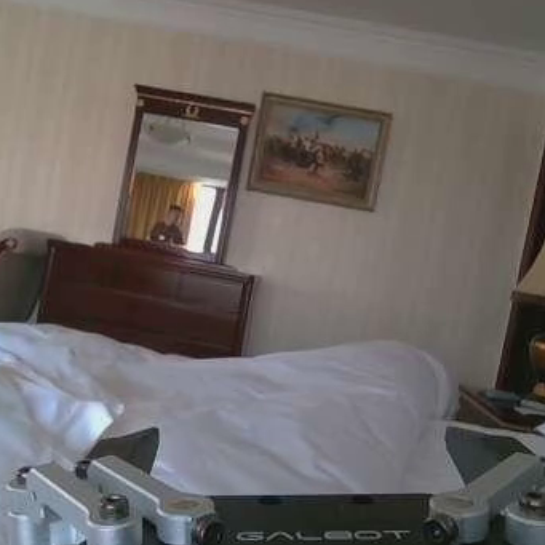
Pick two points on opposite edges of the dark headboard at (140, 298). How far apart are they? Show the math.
Physical size ≈ 112.7 cm
Endpoints: (45, 281), (246, 317)
Apparent size = √((246 - 45)² + (317 - 281)²) = 204 px
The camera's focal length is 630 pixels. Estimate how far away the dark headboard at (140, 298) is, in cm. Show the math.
Distance = focal length · physical size / apparent size = 630 · 112.7 / 204 = 348.0 cm
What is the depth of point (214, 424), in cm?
81.9
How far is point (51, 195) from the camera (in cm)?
390.4
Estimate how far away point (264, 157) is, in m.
3.846
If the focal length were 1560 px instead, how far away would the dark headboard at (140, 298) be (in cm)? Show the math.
Distance = focal length · physical size / apparent size = 1560 · 112.7 / 204 = 861.8 cm
